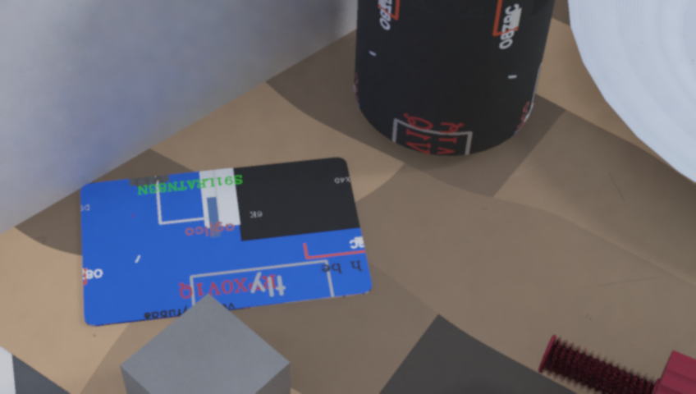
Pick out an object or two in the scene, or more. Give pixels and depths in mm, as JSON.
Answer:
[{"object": "bolt", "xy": [614, 378], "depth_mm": 326}]

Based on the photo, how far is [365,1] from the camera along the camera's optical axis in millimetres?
362

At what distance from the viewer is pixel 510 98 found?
0.375 metres

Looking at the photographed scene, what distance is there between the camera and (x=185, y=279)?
0.363 m

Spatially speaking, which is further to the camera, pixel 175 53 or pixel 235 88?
pixel 235 88

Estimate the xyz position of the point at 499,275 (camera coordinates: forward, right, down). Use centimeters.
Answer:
(36.7, 4.6, 2.4)

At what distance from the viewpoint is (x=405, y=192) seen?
38.7 centimetres

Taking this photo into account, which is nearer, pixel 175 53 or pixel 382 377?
pixel 382 377

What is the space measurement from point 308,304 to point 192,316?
0.050 meters

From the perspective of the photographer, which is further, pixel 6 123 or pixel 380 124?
pixel 380 124

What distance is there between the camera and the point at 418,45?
35.4cm

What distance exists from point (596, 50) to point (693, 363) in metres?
0.126

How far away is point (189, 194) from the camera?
1.256 ft

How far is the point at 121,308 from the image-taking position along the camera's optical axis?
35.6 centimetres

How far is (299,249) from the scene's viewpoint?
37.0 cm

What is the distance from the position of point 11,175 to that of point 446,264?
13.4 cm

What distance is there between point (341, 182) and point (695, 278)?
0.114 m

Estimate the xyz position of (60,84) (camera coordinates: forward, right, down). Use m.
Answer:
(0.348, -0.083, -0.032)
